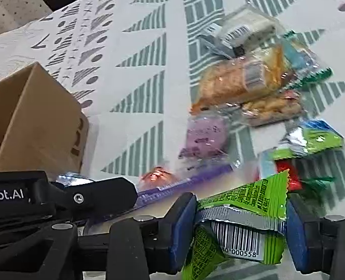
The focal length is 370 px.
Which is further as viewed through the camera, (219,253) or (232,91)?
(232,91)

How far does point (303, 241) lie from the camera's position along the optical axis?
93 mm

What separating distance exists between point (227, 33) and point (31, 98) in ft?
0.69

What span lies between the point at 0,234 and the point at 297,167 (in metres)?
0.21

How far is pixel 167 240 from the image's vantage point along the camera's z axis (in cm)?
9.6

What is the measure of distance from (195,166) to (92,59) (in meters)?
0.28

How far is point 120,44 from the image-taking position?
52.1 cm

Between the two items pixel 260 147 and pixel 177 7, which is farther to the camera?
pixel 177 7

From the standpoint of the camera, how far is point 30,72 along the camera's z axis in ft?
1.22

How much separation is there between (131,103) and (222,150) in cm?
14.9

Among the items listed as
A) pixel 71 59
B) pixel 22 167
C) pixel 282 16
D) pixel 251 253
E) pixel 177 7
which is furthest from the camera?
pixel 71 59

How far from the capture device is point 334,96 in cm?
30.2

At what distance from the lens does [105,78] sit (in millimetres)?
480

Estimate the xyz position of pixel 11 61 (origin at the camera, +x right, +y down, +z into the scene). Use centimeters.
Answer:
(-32.5, -14.7, 68.7)

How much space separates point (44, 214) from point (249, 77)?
0.22 m

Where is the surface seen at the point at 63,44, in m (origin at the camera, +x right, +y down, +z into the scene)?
(-0.198, -0.163, 0.631)

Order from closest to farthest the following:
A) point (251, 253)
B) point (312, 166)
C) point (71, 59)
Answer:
point (251, 253)
point (312, 166)
point (71, 59)

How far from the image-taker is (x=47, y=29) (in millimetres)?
698

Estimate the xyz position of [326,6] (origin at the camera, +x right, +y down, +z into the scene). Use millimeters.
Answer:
(169, -150, 375)

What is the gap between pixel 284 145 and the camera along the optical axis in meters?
0.25

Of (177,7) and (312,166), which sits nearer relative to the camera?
(312,166)

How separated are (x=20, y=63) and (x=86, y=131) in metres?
0.34

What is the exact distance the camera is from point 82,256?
92 millimetres
